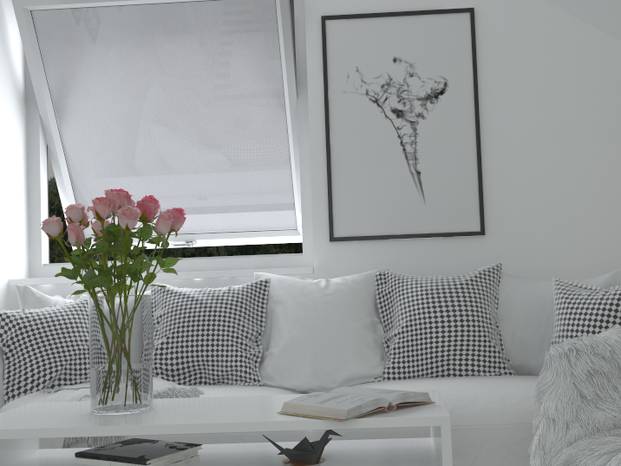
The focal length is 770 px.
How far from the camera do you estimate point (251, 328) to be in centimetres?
311

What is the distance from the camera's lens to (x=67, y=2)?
144 inches

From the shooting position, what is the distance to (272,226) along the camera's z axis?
13.6 feet

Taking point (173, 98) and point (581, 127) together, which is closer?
point (581, 127)

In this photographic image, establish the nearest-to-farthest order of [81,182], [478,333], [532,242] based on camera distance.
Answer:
1. [478,333]
2. [532,242]
3. [81,182]

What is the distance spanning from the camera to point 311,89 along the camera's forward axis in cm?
366

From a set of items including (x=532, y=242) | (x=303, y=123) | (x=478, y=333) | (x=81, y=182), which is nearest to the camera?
(x=478, y=333)

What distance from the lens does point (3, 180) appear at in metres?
3.66

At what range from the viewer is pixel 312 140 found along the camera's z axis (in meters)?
3.64

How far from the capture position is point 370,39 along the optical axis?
3.64 metres

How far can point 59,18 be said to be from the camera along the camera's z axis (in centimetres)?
374

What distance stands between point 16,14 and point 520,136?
8.00 feet

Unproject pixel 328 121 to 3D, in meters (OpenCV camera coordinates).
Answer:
(0.08, -0.52, 3.63)

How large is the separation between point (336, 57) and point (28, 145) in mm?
1603

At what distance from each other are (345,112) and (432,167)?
1.59 ft

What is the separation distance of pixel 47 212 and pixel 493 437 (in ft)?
8.41

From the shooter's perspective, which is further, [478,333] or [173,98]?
[173,98]

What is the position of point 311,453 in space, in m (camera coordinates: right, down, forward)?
(0.00, 0.56, 1.96)

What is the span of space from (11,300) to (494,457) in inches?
93.8

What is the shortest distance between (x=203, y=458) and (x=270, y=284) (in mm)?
1261

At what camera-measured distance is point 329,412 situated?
180cm

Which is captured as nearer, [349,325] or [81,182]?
[349,325]

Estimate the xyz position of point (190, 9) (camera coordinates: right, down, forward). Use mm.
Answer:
(-564, -1053, 3674)
